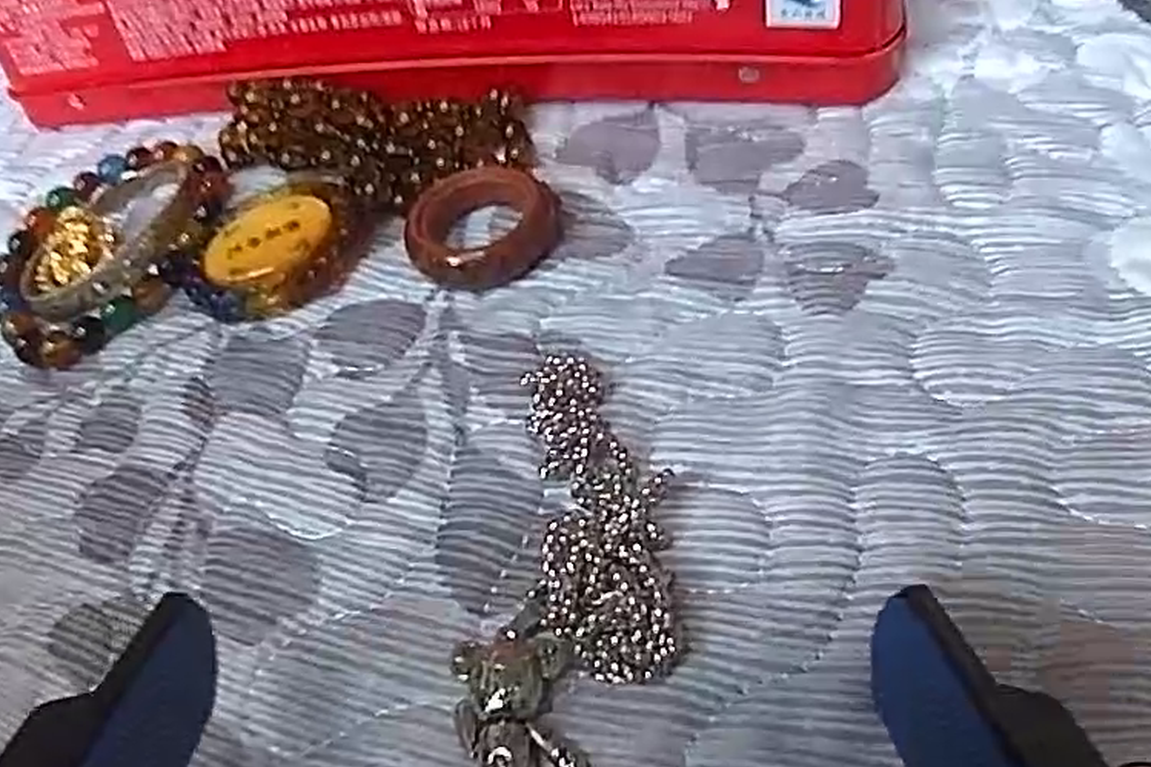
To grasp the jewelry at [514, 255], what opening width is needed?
Around 30 millimeters across.
